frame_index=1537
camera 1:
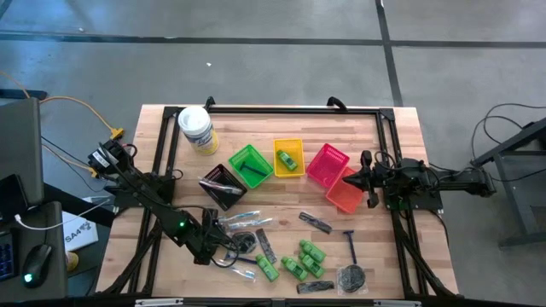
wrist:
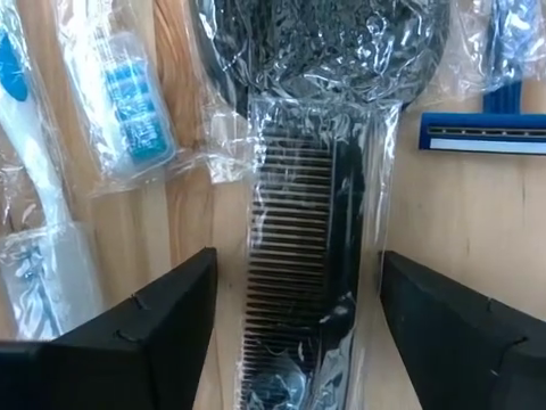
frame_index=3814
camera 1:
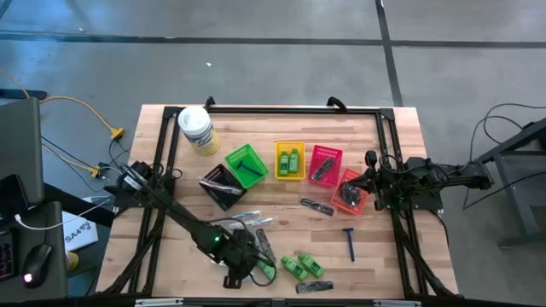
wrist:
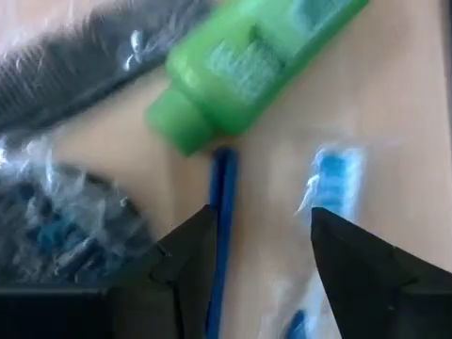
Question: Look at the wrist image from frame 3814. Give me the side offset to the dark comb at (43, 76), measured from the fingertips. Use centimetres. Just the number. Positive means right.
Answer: -8.2

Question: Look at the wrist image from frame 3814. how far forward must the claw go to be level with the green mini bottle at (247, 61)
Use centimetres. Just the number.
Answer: 1.5

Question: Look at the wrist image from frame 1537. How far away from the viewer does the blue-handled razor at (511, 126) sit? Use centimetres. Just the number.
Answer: 9.5

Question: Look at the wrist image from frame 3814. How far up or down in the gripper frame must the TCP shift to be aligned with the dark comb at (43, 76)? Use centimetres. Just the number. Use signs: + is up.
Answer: 5.0

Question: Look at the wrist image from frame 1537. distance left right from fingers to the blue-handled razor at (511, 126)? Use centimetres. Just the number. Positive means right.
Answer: 5.4

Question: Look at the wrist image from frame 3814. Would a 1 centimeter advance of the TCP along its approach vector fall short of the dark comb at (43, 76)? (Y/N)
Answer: Y

